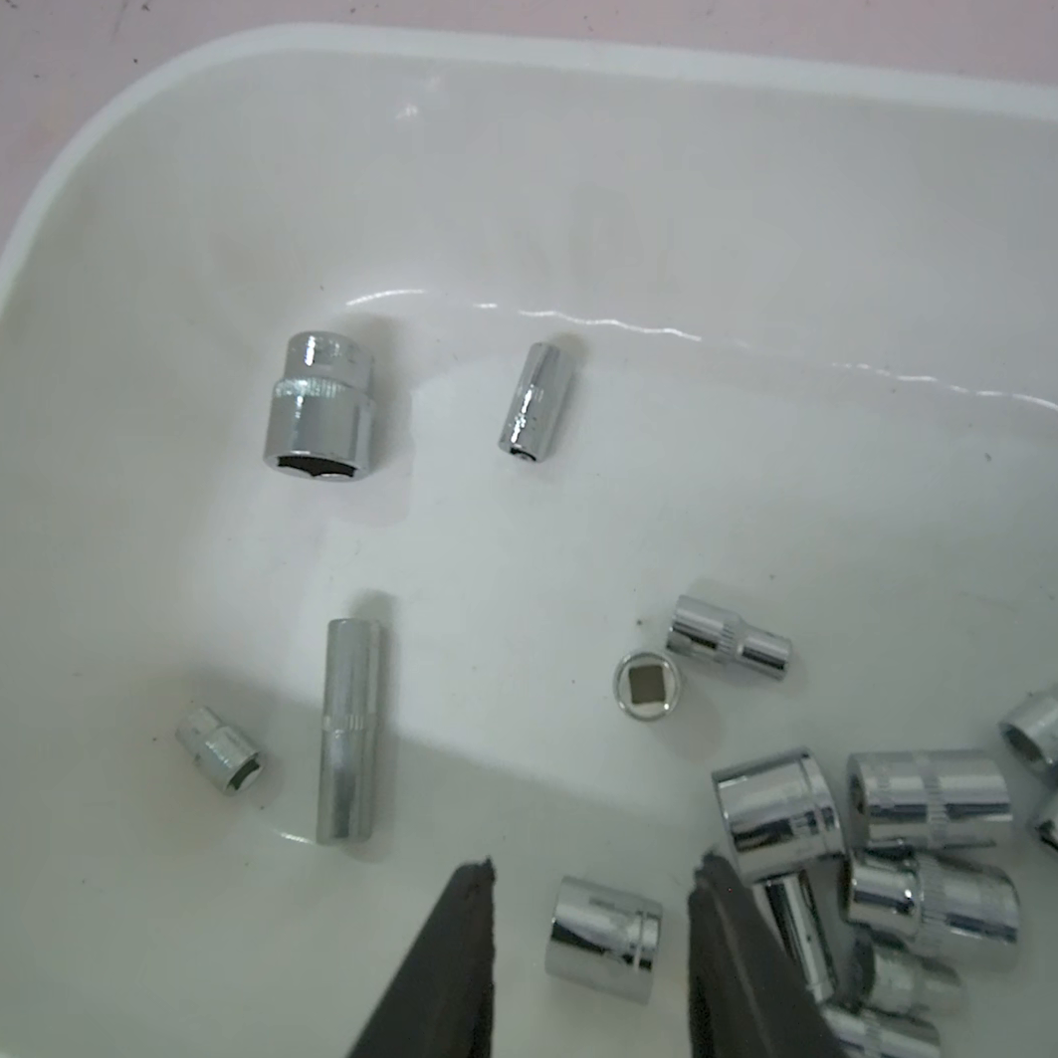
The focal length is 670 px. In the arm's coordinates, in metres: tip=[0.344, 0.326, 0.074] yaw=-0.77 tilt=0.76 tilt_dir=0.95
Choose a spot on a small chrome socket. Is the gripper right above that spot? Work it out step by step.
Small chrome socket: at (709, 634)
Spot straight below the gripper: (619, 838)
Error right in the image ~ 0.022 m
Error up in the image ~ 0.041 m
Image right, in the arm's axes = (cos(yaw), sin(yaw)) = (cos(-0.77), sin(-0.77)) = (0.718, -0.696)
Image up, in the arm's axes = (-sin(yaw), cos(yaw)) = (0.696, 0.718)
Move = error right * image right + error up * image up = 0.022 * (0.718, -0.696) + 0.041 * (0.696, 0.718) = (0.044, 0.014) m
New position = tip + move = (0.344, 0.326) + (0.044, 0.014) = (0.388, 0.340) m
Distance to move = sqrt(0.044**2 + 0.014**2) = 0.046 m
Lined up (within 0.02 m)? 0.046 >= 0.02, so no
